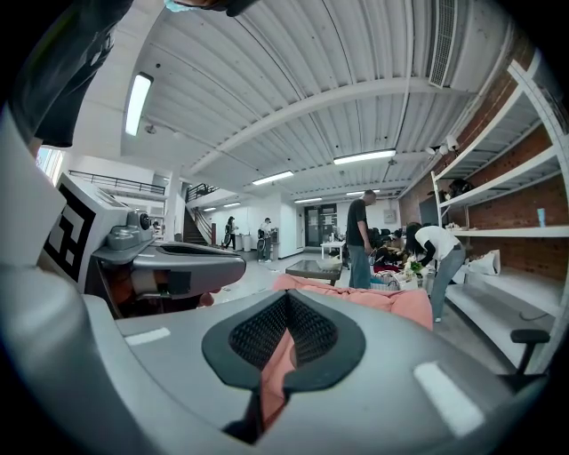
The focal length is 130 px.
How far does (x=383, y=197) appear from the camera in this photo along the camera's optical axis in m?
4.707

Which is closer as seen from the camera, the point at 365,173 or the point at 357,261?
the point at 357,261

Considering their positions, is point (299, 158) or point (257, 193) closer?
point (299, 158)

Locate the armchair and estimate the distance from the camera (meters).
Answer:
(374, 302), 0.387 meters

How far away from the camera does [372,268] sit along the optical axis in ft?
8.284

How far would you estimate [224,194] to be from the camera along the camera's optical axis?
15.766 feet

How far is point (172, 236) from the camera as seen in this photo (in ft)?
9.464

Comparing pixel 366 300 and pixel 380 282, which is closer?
pixel 366 300

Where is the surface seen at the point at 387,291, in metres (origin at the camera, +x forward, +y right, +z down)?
(0.403, 0.378, 0.249)

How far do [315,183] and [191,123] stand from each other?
13.267ft

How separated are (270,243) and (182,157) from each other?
396.5cm

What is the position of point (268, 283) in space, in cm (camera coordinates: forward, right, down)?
(276.8, -39.4, 127.1)

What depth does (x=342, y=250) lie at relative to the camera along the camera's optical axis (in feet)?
12.031

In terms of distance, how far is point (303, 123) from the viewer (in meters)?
1.998

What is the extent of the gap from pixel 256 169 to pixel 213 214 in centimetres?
301.0

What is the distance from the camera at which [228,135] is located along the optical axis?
2.196 metres

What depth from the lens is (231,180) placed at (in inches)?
169.94

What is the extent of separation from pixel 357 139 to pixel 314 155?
1059 millimetres
